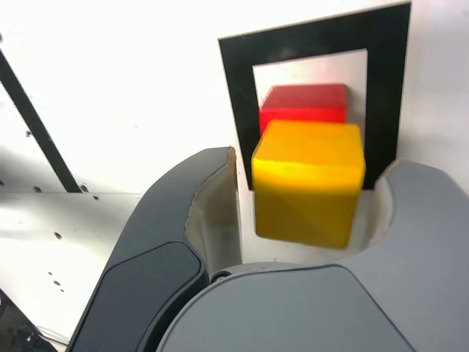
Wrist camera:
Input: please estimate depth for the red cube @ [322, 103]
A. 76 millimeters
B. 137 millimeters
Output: B
